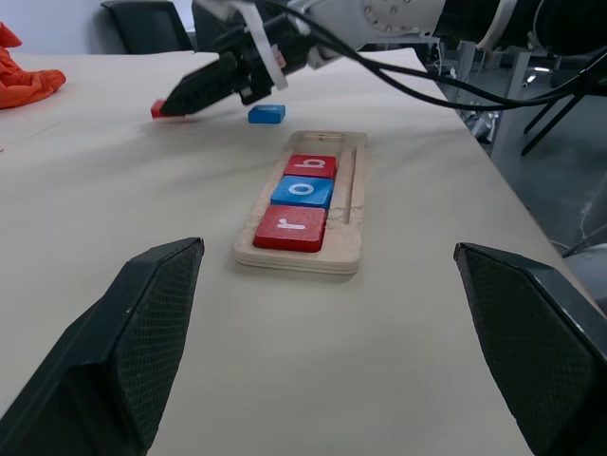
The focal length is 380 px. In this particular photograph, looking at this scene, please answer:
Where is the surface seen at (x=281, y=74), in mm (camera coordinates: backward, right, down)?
(-295, -17, -123)

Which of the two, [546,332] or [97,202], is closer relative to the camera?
[546,332]

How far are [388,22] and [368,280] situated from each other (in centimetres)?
21.9

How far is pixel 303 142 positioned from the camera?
0.941ft

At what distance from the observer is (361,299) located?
0.151m

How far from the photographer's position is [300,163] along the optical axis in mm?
235

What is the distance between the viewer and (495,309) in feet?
0.268

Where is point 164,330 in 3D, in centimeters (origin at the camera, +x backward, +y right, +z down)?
(-7.4, -2.7, 2.0)

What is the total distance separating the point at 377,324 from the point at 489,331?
0.058m

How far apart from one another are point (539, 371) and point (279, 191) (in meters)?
0.156

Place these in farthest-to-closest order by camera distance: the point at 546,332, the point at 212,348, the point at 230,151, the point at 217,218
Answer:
1. the point at 230,151
2. the point at 217,218
3. the point at 212,348
4. the point at 546,332

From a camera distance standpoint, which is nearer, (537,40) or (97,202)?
(97,202)

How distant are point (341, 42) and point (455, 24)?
0.088 m

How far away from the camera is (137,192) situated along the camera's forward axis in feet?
0.758

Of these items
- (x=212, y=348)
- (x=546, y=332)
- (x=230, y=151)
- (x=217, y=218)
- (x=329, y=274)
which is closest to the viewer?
(x=546, y=332)

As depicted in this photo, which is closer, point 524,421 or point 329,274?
point 524,421

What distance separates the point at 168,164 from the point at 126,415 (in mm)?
226

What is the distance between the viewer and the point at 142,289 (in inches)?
2.66

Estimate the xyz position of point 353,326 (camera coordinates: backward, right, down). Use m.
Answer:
(-0.139, 0.019, 0.036)

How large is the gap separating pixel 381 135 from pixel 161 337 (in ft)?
0.863

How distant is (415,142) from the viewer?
28.8 cm

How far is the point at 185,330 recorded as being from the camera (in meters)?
0.089

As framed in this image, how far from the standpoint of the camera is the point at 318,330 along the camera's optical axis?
5.45 inches
